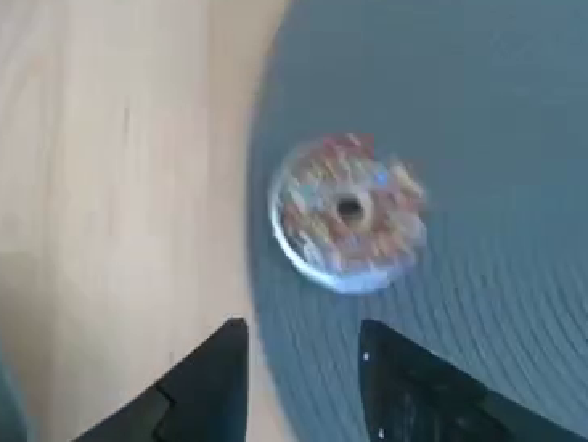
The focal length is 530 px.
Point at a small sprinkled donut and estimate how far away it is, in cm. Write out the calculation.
Location: (351, 233)
Edge pixels: (347, 134), (347, 293)
Apparent size = 293 - 134 = 159 px
Real size ~ 5.4 cm
Depth = focal length * real size / apparent size = 530 * 5.4 / 159 = 18.0 cm
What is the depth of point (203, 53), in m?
0.175
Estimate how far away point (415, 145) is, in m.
0.179
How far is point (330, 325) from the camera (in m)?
0.167
